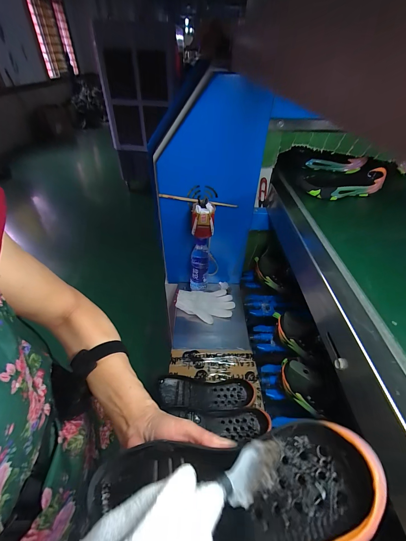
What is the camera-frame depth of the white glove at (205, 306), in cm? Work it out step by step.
Edge pixels: (175, 306), (235, 305)
Real size across the line of sight ≈ 20.4 cm
Size in pixels = √((235 - 175)² + (306 - 305)²) = 60 px
Focal length ≈ 240 px
Depth = focal length × real size / size in pixels = 240 × 20.4 / 60 = 81.6 cm
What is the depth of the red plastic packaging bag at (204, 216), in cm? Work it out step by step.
Edge pixels: (203, 199), (202, 239)
Real size across the line of sight ≈ 11.6 cm
Size in pixels = √((203 - 202)² + (239 - 199)²) = 40 px
Depth = focal length × real size / size in pixels = 240 × 11.6 / 40 = 69.6 cm
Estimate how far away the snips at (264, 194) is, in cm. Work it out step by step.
Edge pixels: (263, 177), (261, 206)
Real size across the line of sight ≈ 8.8 cm
Size in pixels = √((263 - 261)² + (206 - 177)²) = 29 px
Depth = focal length × real size / size in pixels = 240 × 8.8 / 29 = 72.8 cm
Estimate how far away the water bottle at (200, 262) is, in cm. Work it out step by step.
Edge pixels: (200, 239), (198, 290)
Real size across the line of sight ≈ 17.9 cm
Size in pixels = √((200 - 198)² + (290 - 239)²) = 51 px
Depth = focal length × real size / size in pixels = 240 × 17.9 / 51 = 84.2 cm
